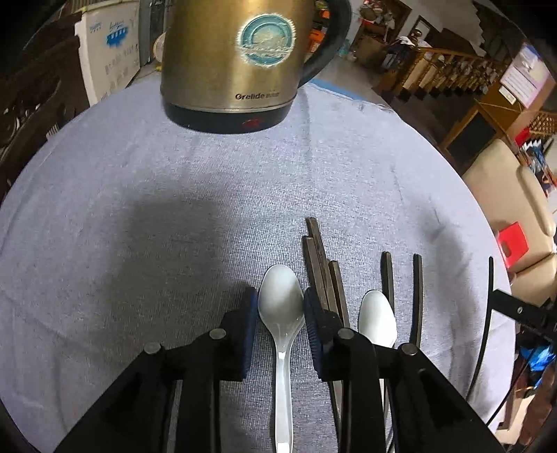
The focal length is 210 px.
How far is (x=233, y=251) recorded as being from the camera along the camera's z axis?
0.136 m

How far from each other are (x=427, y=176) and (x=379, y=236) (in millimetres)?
181

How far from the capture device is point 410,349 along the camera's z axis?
60mm

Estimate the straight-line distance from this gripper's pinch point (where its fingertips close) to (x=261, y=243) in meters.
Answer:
0.036

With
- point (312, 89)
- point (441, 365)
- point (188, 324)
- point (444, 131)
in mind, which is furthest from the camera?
point (444, 131)

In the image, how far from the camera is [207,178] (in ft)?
0.511

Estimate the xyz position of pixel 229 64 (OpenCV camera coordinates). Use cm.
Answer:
(-3.8, -13.6, 12.2)

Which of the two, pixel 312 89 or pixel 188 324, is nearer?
pixel 188 324

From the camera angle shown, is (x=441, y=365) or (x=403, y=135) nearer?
(x=441, y=365)

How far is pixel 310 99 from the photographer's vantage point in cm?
25.7

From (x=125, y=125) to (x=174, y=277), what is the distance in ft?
0.604

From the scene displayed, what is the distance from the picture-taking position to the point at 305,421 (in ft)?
0.317

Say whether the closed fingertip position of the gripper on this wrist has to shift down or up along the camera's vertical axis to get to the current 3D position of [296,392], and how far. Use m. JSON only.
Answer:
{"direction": "down", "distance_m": 0.058}

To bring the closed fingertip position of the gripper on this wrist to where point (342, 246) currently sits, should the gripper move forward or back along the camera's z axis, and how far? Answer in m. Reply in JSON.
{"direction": "forward", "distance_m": 0.027}

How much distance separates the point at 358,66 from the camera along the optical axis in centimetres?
275.5

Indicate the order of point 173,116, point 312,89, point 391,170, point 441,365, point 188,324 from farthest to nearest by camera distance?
point 312,89 > point 391,170 > point 173,116 > point 441,365 > point 188,324

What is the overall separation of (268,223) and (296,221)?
0.021 meters

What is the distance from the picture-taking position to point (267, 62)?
128 millimetres

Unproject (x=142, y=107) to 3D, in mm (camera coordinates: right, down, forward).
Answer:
(-162, -157, 180)

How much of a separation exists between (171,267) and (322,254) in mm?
102

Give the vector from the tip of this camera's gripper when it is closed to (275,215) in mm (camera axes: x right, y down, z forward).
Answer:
(-2, -52, 25)

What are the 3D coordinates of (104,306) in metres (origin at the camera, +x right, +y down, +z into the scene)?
(-0.110, 0.042, 0.097)

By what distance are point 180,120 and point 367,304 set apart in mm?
232

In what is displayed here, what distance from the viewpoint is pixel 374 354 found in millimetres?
62

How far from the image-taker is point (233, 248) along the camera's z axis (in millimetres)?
137

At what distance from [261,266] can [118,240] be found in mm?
103
